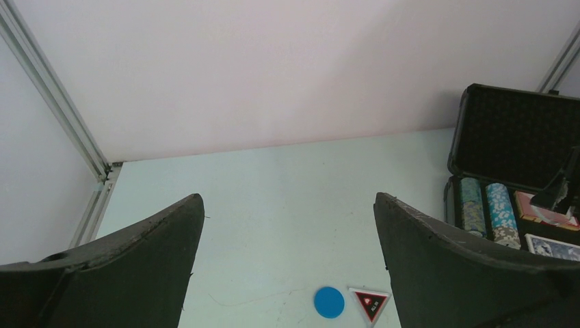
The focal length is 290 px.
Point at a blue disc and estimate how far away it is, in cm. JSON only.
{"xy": [329, 300], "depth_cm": 48.8}
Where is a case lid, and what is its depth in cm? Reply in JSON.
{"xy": [516, 136], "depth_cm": 61.6}
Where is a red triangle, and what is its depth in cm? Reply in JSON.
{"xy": [371, 301], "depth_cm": 48.6}
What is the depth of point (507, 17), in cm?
64.4
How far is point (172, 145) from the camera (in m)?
0.74
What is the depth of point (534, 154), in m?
0.61
